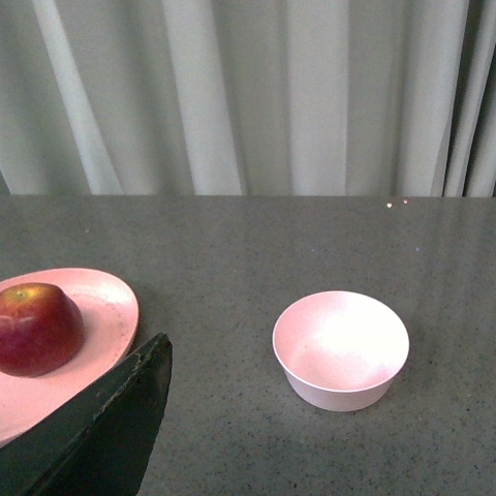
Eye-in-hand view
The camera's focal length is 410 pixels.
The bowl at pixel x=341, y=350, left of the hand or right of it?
right
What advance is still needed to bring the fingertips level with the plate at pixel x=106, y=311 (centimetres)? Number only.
29.4
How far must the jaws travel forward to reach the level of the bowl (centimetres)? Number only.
24.2
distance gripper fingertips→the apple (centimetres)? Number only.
37.4
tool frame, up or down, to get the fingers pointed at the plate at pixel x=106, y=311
down
